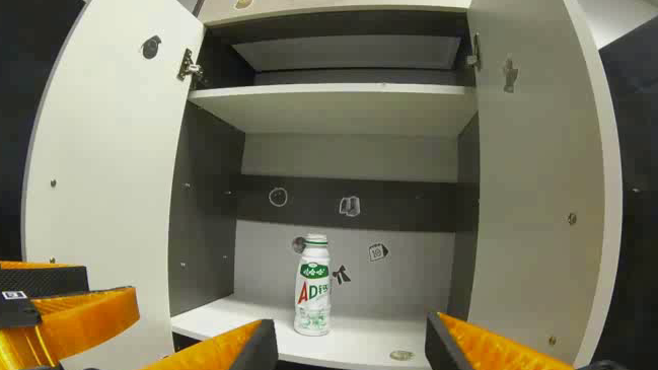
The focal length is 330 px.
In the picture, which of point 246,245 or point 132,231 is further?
point 246,245

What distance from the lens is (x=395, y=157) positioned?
2.097 ft

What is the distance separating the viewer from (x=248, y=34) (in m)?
0.540

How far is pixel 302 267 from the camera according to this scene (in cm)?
51.2

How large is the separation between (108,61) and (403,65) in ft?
1.870

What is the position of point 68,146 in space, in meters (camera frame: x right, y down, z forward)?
(-0.298, -0.046, 0.277)

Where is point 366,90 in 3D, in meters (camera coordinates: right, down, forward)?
(0.053, -0.154, 0.445)

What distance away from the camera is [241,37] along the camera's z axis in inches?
21.63

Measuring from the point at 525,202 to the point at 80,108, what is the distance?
1.582ft

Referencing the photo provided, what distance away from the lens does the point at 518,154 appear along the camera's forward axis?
266 mm

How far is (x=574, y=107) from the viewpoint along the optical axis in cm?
16.5

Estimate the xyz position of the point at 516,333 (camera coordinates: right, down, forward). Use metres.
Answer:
(0.161, 0.149, 0.220)

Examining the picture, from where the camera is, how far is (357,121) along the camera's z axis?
1.905 feet

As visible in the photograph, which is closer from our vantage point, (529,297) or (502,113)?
(529,297)

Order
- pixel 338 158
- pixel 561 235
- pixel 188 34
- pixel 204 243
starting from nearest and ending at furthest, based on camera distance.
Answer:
pixel 561 235 → pixel 188 34 → pixel 204 243 → pixel 338 158

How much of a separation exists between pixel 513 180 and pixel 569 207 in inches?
4.19

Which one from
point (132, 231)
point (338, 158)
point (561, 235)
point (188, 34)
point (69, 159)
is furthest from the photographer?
point (338, 158)

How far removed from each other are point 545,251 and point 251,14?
568 mm

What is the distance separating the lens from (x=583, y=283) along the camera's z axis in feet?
0.468

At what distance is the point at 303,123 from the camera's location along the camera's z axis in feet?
2.018

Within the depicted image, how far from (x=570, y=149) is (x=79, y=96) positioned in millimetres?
479

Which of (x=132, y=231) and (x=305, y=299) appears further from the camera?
(x=305, y=299)

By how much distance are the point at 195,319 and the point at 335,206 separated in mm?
370
